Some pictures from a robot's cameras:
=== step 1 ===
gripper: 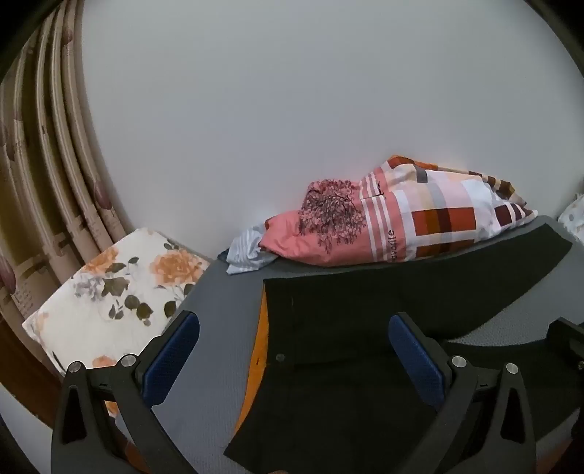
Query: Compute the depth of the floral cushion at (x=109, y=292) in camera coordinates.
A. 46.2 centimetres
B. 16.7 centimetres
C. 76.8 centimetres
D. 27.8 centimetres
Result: A. 46.2 centimetres
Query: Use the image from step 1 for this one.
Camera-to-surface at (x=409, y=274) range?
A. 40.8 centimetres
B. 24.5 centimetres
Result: A. 40.8 centimetres
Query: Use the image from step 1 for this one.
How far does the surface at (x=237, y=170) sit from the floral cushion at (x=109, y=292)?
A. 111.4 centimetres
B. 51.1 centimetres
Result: B. 51.1 centimetres
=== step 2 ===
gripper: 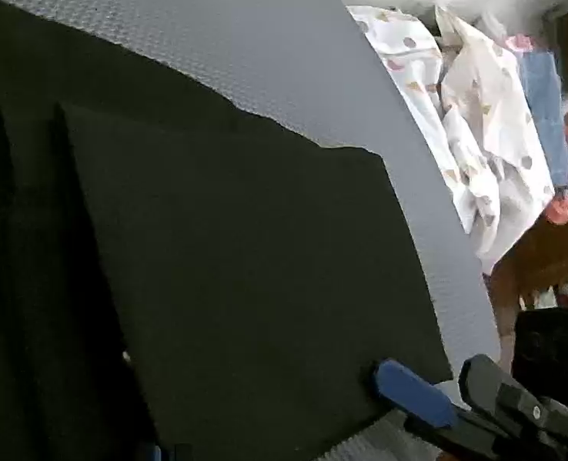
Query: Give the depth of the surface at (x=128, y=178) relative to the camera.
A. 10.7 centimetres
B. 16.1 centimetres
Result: B. 16.1 centimetres
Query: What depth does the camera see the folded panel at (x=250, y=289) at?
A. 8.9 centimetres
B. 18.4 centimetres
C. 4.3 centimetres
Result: B. 18.4 centimetres
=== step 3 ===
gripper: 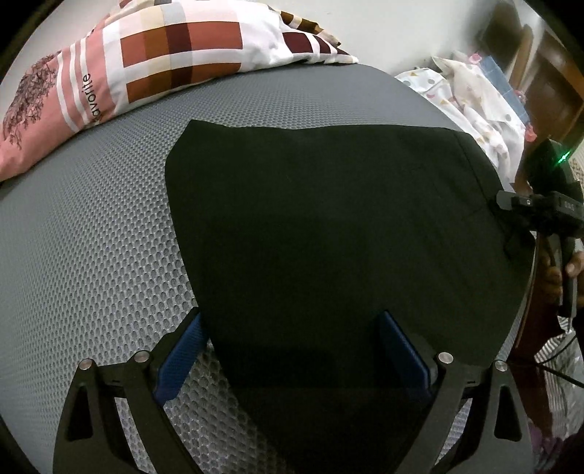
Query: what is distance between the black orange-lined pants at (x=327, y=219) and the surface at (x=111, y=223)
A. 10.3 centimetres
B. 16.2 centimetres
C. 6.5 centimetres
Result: B. 16.2 centimetres
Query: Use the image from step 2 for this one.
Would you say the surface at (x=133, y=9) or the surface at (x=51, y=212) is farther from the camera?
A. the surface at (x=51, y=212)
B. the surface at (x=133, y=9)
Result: B. the surface at (x=133, y=9)
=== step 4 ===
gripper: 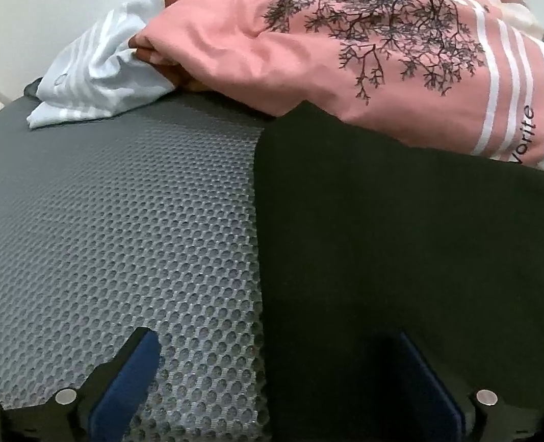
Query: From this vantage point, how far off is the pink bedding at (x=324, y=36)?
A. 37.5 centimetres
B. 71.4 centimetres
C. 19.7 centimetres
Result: C. 19.7 centimetres
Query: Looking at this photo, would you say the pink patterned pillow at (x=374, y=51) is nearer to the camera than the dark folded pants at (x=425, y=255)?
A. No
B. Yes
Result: A. No
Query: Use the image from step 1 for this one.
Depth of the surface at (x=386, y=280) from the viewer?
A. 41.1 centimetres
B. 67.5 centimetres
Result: A. 41.1 centimetres
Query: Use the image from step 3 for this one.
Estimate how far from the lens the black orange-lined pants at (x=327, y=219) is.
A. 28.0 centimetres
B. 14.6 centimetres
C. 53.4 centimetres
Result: B. 14.6 centimetres
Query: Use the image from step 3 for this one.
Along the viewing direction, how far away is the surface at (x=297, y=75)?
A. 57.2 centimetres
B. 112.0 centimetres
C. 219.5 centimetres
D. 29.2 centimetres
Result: D. 29.2 centimetres
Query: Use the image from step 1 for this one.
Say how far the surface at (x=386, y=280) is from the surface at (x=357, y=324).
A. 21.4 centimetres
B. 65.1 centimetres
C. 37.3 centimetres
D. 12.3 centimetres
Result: D. 12.3 centimetres
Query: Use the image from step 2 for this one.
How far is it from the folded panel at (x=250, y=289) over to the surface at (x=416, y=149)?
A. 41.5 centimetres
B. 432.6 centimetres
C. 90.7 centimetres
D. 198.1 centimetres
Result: A. 41.5 centimetres
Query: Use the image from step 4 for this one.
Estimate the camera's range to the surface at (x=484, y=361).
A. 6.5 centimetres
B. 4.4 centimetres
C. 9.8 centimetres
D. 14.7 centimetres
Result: C. 9.8 centimetres
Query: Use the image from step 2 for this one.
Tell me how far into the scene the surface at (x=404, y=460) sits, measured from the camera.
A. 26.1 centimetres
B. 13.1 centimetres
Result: A. 26.1 centimetres
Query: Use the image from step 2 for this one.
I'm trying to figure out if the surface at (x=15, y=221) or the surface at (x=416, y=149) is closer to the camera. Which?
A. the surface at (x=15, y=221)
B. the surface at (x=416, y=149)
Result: A. the surface at (x=15, y=221)
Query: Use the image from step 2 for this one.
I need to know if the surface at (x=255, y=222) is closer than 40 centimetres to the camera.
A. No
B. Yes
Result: B. Yes
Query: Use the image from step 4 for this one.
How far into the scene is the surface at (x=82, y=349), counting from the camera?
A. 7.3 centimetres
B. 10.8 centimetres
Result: B. 10.8 centimetres
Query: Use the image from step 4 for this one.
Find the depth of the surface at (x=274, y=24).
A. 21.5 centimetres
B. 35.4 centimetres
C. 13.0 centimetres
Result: A. 21.5 centimetres
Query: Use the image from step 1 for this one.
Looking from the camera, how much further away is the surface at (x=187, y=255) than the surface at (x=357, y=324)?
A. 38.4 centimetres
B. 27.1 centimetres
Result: A. 38.4 centimetres
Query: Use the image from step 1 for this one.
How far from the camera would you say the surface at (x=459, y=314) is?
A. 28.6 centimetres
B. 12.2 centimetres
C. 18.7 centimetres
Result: A. 28.6 centimetres
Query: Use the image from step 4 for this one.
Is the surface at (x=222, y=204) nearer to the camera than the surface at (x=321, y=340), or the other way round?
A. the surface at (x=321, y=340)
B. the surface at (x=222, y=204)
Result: A. the surface at (x=321, y=340)
